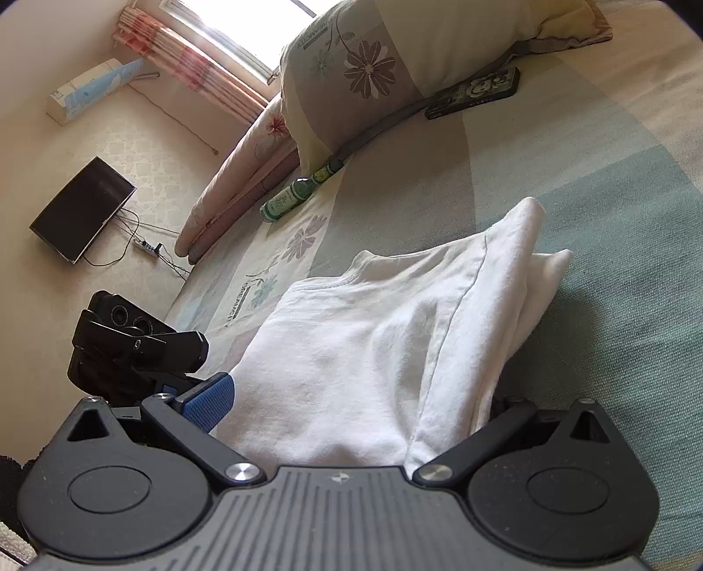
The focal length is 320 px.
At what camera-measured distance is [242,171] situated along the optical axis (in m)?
0.98

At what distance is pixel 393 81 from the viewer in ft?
1.44

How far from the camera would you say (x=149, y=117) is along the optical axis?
6.831 feet

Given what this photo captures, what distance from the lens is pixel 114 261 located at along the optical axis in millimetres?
1719

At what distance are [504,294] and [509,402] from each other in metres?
0.04

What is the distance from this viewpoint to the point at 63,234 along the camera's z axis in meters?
1.41

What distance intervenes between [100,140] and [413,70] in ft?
8.16

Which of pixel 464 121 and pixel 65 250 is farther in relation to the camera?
pixel 65 250

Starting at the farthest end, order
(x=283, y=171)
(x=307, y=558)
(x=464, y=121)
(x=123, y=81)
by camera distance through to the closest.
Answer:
(x=123, y=81) > (x=283, y=171) > (x=464, y=121) > (x=307, y=558)

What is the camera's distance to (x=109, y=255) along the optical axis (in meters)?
1.70

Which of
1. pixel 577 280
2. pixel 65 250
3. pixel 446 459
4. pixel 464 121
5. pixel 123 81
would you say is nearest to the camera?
pixel 446 459

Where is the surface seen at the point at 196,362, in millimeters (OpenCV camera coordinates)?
(-61, 25, 127)

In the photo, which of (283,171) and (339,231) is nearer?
(339,231)

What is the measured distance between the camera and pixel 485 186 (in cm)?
25.4

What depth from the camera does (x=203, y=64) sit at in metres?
1.94

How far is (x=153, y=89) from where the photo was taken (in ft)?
6.90

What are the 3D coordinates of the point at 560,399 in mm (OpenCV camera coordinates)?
(102, 45, 124)

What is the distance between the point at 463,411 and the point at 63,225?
223.4 cm

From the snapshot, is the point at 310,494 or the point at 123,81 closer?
the point at 310,494

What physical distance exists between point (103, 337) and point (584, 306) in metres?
0.24

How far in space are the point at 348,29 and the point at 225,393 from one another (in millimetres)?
594

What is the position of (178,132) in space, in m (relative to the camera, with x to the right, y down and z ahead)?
(-1.379, -1.434, 2.268)

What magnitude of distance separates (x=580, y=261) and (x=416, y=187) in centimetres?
22.3
